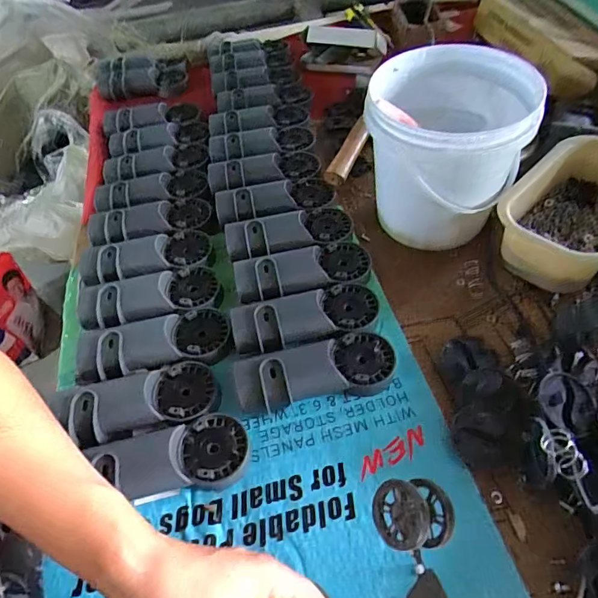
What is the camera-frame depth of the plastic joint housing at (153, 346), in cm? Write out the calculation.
Edges: (75, 359), (232, 332)
Real span across the line of sight: about 17.4 cm
Apparent span = sqrt((232 - 75)^2 + (359 - 332)^2) = 159 px
Focal length: about 450 px
Depth = focal length * real span / apparent span = 450 * 17.4 / 159 = 49.2 cm
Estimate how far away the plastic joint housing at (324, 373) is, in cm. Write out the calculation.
Edges: (234, 387), (396, 357)
Real span across the line of sight: about 16.8 cm
Apparent span = sqrt((396 - 234)^2 + (387 - 357)^2) = 165 px
Depth = focal length * real span / apparent span = 450 * 16.8 / 165 = 45.8 cm
